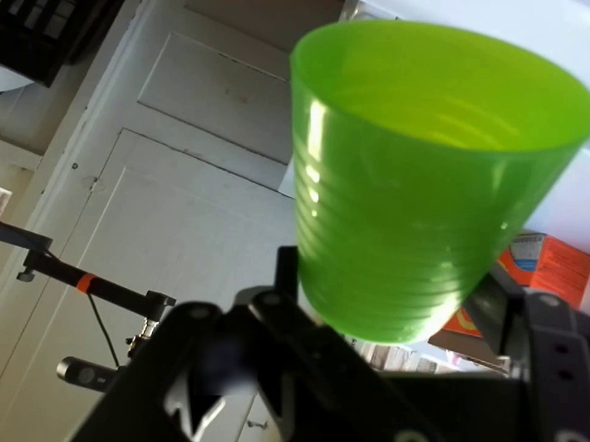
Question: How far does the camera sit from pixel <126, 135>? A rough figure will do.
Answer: Approx. 1.34 meters

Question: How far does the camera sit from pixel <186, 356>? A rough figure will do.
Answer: Approx. 0.10 meters

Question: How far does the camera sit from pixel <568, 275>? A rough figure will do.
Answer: Approx. 0.70 meters

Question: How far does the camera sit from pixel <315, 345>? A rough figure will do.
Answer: Approx. 0.10 meters

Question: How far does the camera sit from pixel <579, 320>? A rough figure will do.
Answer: Approx. 0.12 meters

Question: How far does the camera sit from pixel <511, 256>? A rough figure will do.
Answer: Approx. 0.74 meters

